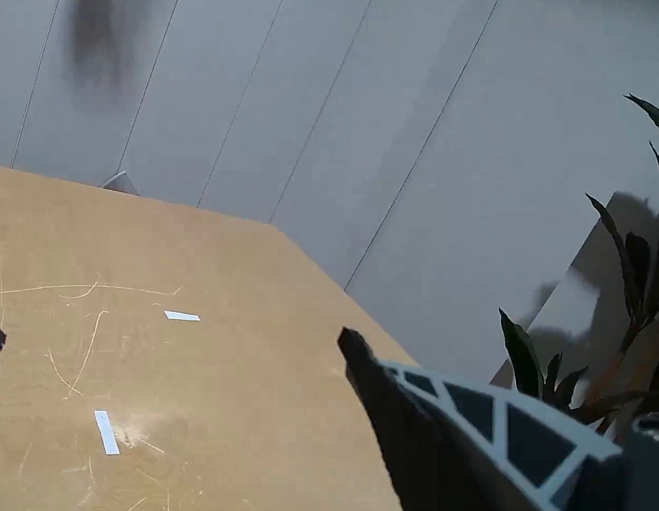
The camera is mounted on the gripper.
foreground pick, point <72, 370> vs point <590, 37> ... point <72, 370>
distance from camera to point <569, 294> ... 1.50 metres
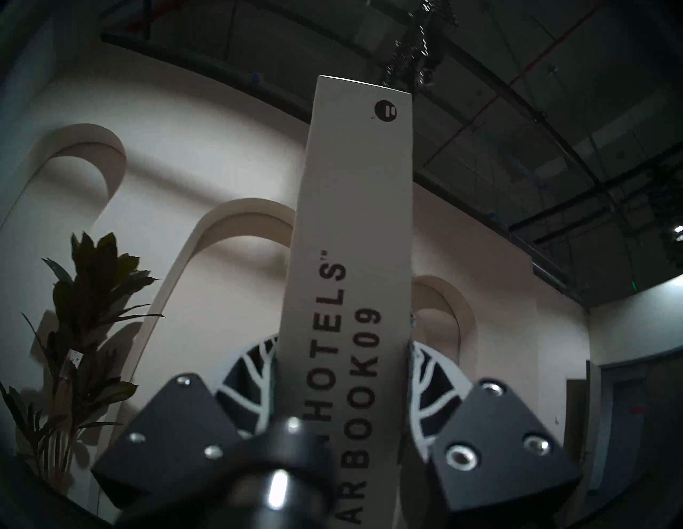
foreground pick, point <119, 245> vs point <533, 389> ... point <119, 245>
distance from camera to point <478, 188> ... 4.11 metres
